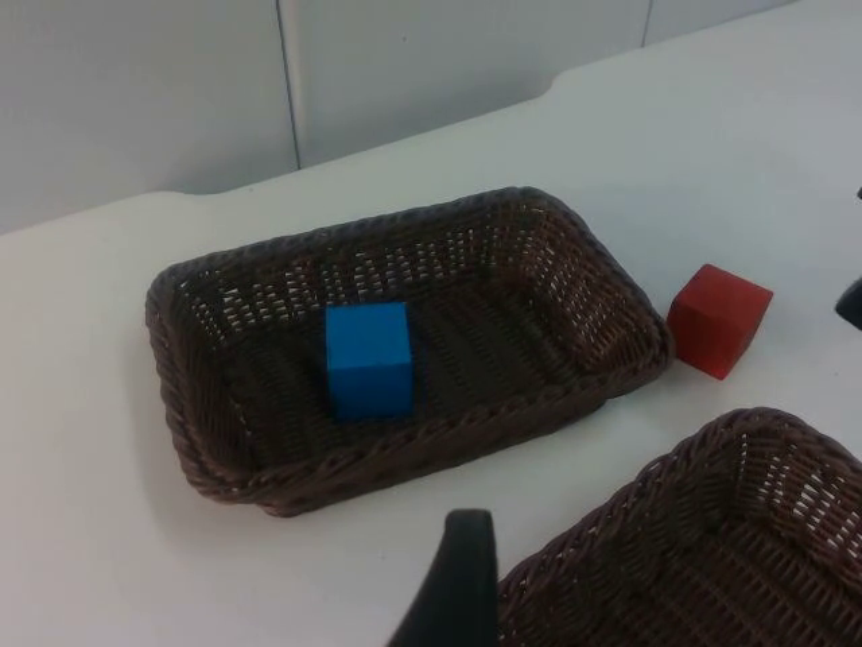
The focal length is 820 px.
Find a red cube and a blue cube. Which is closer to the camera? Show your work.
Red cube: pixel (717, 313), depth ≈ 54.1 cm
Blue cube: pixel (369, 364), depth ≈ 47.8 cm
Depths: 47.8 < 54.1
Closer to the camera: blue cube
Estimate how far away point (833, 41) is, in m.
0.914
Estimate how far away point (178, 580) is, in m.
0.457
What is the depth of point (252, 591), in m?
0.453
